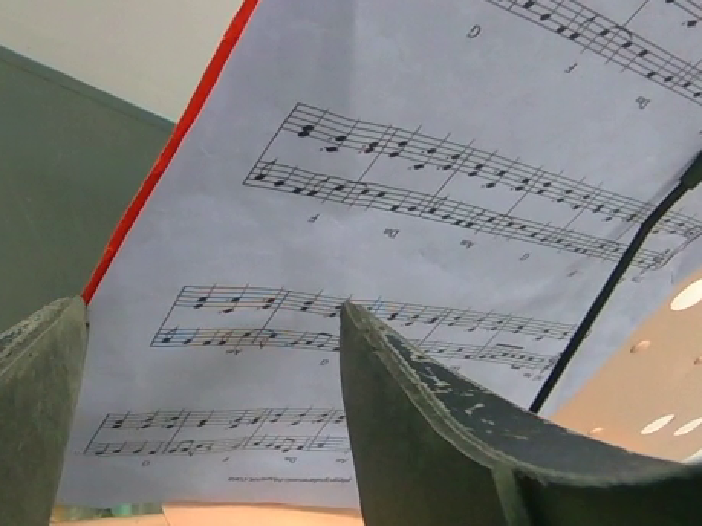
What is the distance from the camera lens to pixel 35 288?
1.244ft

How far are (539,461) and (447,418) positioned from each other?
0.019 metres

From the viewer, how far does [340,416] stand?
0.226 meters

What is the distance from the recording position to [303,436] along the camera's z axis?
22.5cm

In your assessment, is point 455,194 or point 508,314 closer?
point 455,194

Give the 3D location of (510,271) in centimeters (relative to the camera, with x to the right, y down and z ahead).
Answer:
(4.4, 0.2, 19.9)

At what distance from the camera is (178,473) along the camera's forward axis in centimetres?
20.9

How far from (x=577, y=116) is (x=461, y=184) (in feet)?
0.099

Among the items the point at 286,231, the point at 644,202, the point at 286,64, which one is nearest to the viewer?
the point at 286,64

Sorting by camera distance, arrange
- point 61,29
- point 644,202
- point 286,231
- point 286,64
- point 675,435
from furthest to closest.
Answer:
point 61,29 → point 675,435 → point 644,202 → point 286,231 → point 286,64

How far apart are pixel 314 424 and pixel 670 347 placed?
0.576 ft

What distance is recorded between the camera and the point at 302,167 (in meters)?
0.131

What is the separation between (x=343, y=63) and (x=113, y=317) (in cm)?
7.3

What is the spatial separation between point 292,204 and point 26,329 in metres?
0.058

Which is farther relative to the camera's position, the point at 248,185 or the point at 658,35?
the point at 658,35

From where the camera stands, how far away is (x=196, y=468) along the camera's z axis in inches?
8.32

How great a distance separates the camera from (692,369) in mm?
351

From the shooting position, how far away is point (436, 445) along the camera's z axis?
0.265 ft

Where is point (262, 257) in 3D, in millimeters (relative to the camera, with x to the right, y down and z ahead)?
(-20, -1, 146)

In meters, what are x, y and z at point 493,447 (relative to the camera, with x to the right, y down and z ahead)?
(0.015, 0.020, 0.075)

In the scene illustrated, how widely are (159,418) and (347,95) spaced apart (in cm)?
10.7

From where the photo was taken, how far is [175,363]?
16.2 centimetres

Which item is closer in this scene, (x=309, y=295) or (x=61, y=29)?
(x=309, y=295)
